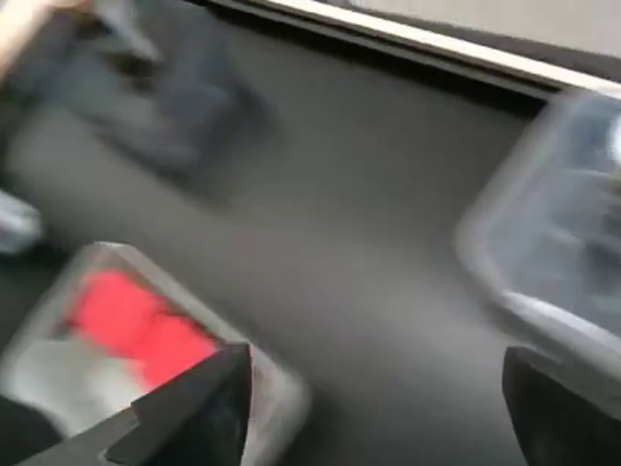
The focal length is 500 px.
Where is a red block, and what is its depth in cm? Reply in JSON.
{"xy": [117, 308], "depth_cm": 35.5}
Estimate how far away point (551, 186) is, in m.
0.36
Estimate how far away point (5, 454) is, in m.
0.45
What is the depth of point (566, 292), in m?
0.34
